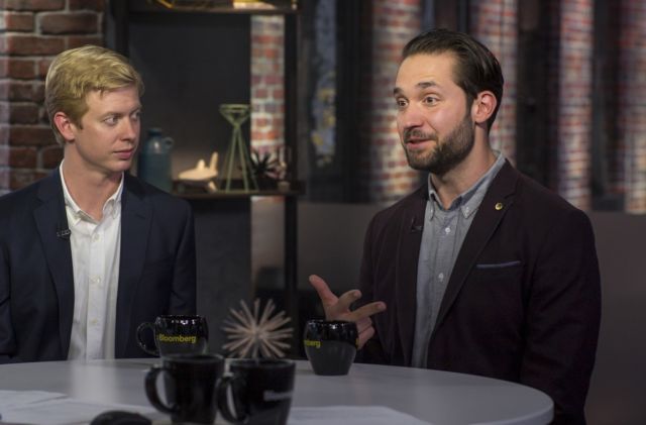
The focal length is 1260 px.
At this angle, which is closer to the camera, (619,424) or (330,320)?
(330,320)

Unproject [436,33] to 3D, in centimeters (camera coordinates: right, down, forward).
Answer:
(23, -35, 251)

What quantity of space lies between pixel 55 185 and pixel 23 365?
62 cm

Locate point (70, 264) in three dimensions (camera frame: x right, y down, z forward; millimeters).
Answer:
(-513, 106, 2561)

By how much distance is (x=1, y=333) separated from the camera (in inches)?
98.9

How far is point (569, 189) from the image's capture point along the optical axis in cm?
695

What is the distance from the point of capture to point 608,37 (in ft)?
22.6

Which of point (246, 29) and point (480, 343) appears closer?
point (480, 343)

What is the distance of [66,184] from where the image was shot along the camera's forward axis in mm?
2670

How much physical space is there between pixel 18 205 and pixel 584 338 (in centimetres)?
118

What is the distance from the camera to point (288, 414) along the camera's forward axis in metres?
1.61

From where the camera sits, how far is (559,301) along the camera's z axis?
2.29m

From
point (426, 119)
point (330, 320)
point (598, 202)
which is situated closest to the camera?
point (330, 320)

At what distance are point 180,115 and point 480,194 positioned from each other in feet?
6.75

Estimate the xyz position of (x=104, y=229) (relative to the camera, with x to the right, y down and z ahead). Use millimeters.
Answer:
(-455, 36, 2627)

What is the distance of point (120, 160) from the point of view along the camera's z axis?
2.66 m

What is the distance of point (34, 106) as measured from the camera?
3875 millimetres

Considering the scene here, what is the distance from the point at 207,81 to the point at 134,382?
2.54 m

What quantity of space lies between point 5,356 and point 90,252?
0.27 m

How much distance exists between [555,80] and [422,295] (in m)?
4.65

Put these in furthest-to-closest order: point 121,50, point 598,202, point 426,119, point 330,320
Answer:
point 598,202, point 121,50, point 426,119, point 330,320

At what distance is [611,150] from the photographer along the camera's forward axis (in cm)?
698
